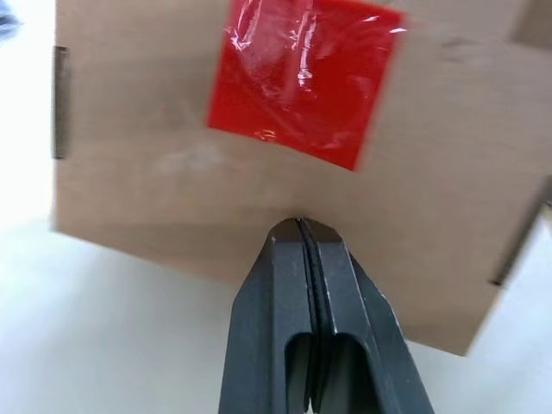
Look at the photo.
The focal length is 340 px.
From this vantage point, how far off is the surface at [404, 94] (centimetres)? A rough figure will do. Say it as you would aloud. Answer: Eight centimetres.
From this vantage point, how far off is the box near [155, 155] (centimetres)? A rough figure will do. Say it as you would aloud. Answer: Nine centimetres.
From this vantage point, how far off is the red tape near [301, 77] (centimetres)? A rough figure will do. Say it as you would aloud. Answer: Eight centimetres.
